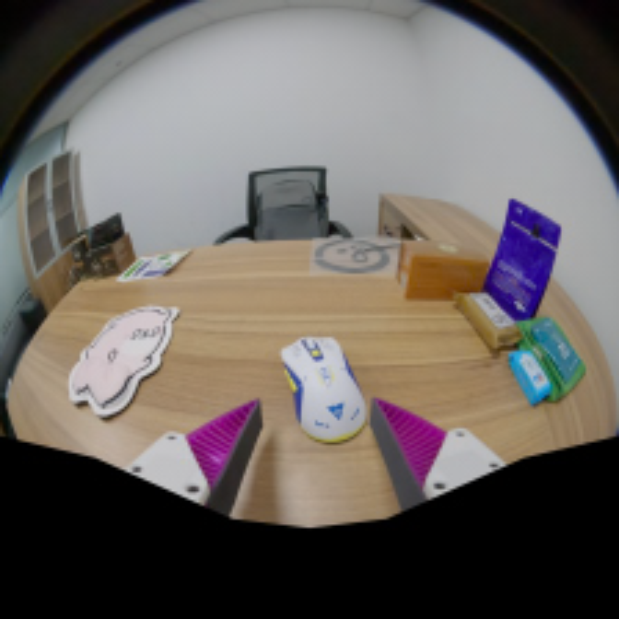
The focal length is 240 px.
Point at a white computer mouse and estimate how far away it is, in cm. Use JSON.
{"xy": [330, 402], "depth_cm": 19.2}
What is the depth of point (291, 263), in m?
0.473
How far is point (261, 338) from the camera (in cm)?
30.2
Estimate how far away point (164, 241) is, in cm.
171.8
